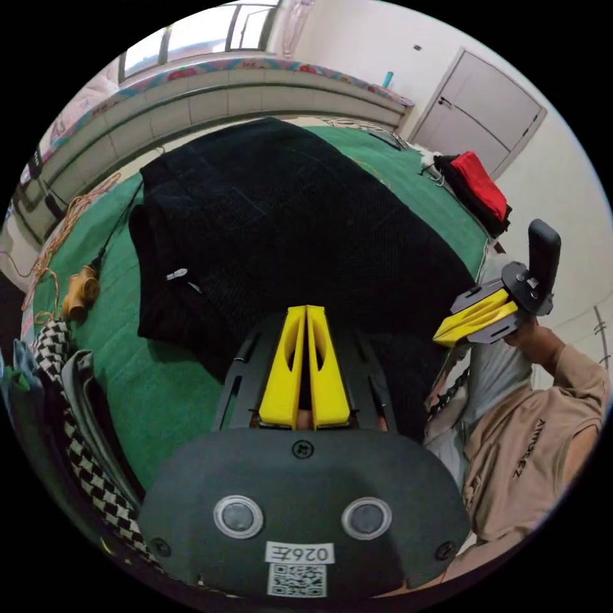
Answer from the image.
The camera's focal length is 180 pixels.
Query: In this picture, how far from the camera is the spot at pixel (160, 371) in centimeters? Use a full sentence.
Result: Looking through the camera, the spot at pixel (160, 371) is about 17.9cm away.
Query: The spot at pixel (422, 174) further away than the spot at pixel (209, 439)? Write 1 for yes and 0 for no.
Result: 1
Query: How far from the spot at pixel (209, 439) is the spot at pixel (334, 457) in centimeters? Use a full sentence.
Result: The estimated distance from the spot at pixel (209, 439) to the spot at pixel (334, 457) is 4.1cm.
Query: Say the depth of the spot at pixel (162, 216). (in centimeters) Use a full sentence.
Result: In camera coordinates, the spot at pixel (162, 216) has a depth of 19.7cm.
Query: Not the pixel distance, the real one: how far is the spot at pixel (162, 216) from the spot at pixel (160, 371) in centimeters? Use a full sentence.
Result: Going straight from the spot at pixel (162, 216) to the spot at pixel (160, 371) covers 22.9cm.
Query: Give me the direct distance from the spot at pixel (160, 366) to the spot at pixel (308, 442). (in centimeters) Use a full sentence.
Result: The segment joining the spot at pixel (160, 366) and the spot at pixel (308, 442) has a length of 23.8cm.
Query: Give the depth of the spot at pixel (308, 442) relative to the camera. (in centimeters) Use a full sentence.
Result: The depth at the spot at pixel (308, 442) is 4.8cm.
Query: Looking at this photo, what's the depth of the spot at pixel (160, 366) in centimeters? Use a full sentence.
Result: Looking through the camera, the spot at pixel (160, 366) is about 18.1cm away.
